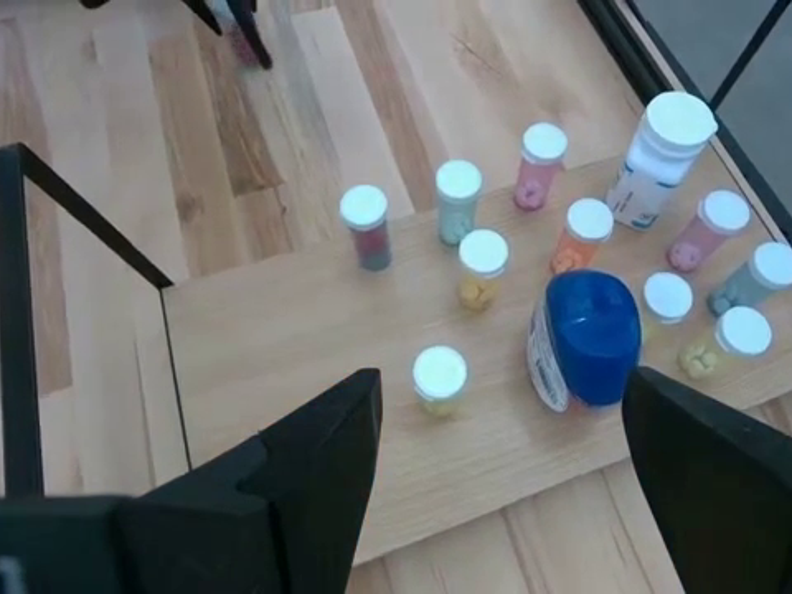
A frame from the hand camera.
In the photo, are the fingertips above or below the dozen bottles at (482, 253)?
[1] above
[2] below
2
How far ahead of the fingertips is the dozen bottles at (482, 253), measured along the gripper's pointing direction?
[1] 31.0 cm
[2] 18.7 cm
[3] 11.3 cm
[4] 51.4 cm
2
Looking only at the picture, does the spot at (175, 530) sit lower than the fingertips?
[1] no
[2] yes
2
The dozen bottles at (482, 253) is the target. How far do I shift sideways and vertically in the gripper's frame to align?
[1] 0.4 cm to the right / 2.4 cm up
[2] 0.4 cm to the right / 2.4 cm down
2
